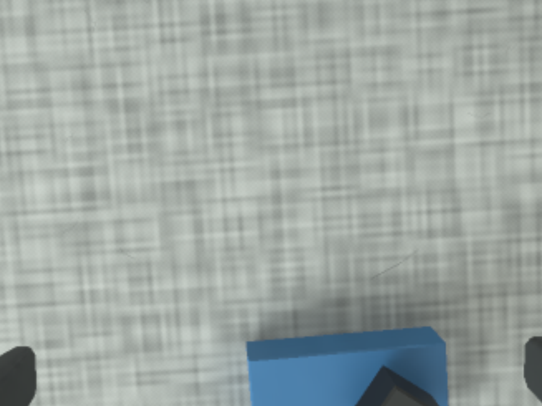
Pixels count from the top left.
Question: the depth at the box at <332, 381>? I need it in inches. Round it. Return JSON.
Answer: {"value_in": 13}

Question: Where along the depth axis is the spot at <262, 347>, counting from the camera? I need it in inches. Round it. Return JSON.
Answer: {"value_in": 13}

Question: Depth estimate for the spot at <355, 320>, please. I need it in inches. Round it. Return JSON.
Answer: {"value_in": 14}

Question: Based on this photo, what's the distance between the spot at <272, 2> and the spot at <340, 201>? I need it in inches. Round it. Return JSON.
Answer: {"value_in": 4}

